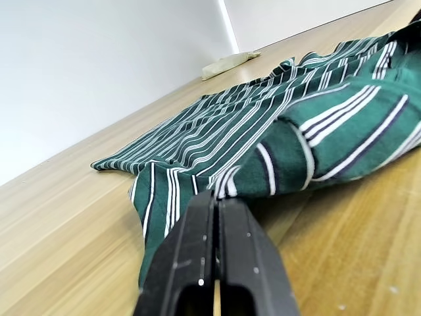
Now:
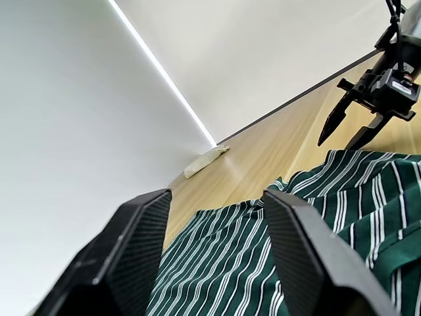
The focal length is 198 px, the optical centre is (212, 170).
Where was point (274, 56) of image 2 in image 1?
out of view
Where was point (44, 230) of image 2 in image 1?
[49, 81]
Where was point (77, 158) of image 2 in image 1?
[88, 10]
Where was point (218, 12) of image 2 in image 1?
out of view
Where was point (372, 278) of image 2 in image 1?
on the gripper
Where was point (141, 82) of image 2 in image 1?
out of view
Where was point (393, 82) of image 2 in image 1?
out of view
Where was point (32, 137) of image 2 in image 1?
out of view
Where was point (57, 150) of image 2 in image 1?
out of view
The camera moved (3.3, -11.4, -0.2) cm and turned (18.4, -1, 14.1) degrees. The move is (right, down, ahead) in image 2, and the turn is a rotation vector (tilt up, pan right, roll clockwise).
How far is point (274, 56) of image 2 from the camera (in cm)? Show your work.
Match in image 1: out of view, so can't triangulate
Depth by eye ~ 78.2 cm
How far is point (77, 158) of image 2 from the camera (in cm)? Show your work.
Match in image 1: (88, 10)
Lens distortion: small
With the camera's turn undone = (88, 10) rotated by (-18.4, 1, -14.1) degrees = (88, 123)
Shift in y = 123 - 158 = -35 px
Pixels from centre = 123 - 170 = -47 px
Depth = (focal length * move down - pixels from centre * move ahead) / shift = (198 * (-11.4) - (-47) * (-0.2)) / (-35) = (-2257.2 - 9.4) / (-35) = -2266.6 / (-35) = 64.8 cm
